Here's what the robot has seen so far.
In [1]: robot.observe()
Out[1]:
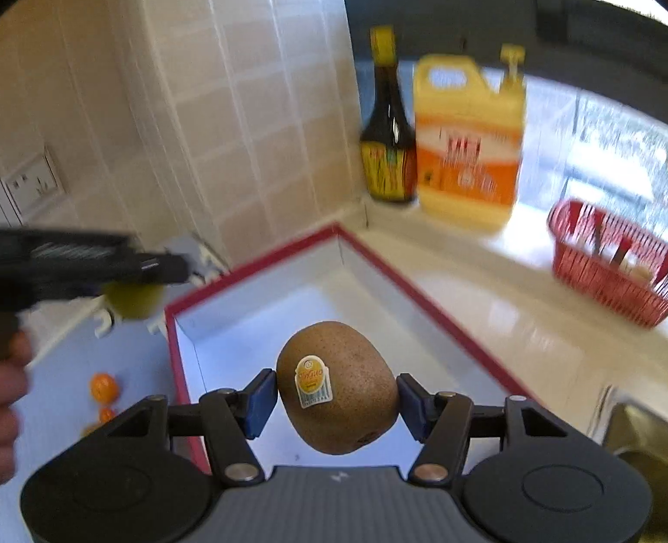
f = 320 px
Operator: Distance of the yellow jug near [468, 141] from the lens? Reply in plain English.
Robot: Looks like 13.7 inches.
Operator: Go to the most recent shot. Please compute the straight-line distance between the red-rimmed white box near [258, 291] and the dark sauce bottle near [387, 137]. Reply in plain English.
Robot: Just about 10.7 inches.
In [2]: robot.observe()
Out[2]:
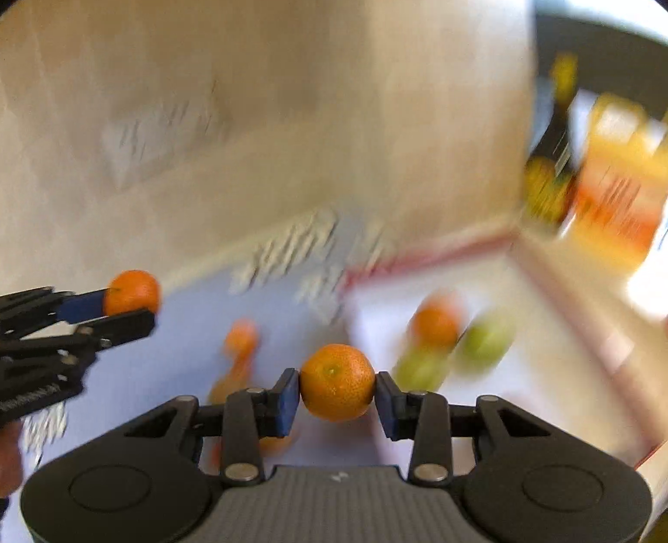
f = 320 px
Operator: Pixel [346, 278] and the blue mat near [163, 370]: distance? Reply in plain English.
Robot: Roughly 10.3 inches in a straight line.
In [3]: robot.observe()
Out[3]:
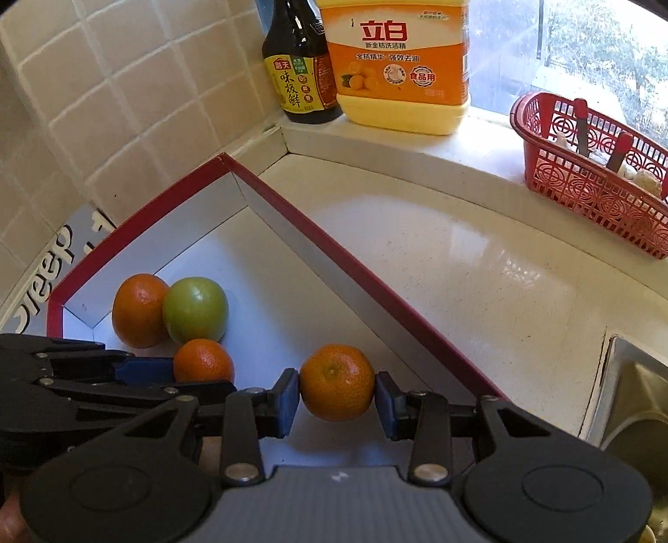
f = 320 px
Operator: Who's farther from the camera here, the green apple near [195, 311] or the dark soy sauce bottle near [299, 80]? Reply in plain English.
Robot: The dark soy sauce bottle, I'd say.
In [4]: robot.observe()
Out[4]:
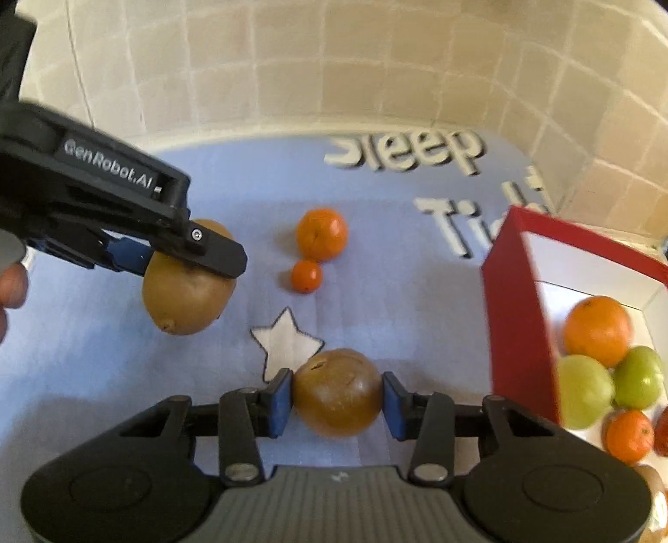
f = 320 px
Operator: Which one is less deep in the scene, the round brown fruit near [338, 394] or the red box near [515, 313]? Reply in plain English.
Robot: The nearer one is the round brown fruit.
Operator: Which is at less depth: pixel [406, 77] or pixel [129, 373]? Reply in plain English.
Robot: Pixel [129, 373] sits closer.
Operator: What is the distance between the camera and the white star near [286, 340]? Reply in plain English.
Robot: I'd estimate 7.8 inches.
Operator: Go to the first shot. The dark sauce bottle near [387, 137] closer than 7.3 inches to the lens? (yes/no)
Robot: No
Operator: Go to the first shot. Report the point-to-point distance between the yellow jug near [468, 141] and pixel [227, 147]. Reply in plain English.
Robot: It's about 11.1 inches.
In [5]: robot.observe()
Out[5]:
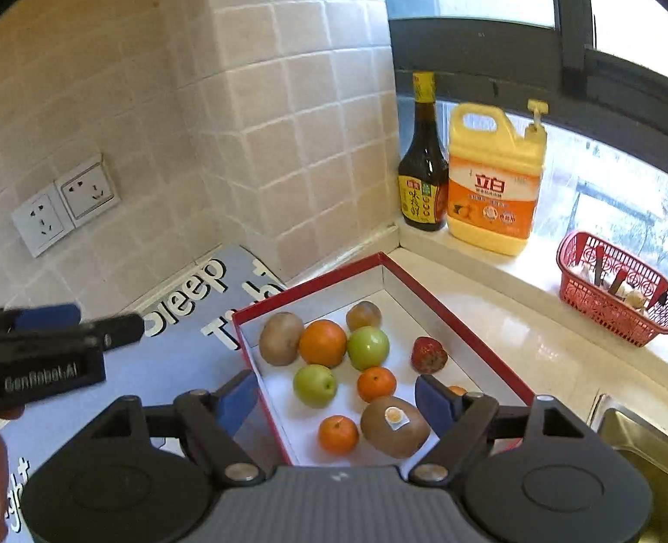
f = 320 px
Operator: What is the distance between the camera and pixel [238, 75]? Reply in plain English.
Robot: Maybe 11.7 inches.
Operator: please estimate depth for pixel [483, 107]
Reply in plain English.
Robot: The depth is 14.8 inches.
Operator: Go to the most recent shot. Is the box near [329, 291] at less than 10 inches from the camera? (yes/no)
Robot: No
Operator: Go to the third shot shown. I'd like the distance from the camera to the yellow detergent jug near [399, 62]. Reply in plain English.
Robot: It's 10.2 inches away.
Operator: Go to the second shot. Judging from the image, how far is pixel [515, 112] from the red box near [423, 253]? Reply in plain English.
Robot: That's roughly 10.4 inches.
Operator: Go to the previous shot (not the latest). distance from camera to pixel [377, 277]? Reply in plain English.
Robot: The depth is 9.2 inches.
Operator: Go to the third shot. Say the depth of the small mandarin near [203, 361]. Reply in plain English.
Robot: I'd say 7.0 inches.
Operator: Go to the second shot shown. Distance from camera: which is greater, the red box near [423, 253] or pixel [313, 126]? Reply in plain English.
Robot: My answer is pixel [313, 126].
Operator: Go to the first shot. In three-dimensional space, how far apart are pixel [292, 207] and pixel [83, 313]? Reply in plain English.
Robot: It comes to 15.5 inches.
